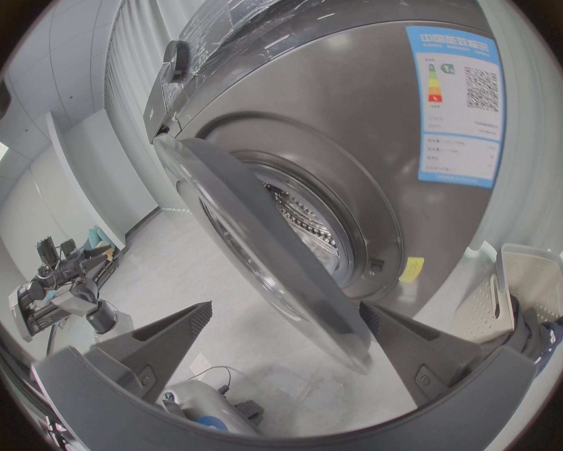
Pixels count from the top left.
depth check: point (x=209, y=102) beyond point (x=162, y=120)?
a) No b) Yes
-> a
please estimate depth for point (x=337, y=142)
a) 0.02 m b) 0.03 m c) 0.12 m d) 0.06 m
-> c
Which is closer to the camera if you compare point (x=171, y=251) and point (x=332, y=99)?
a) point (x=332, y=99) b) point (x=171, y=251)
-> a
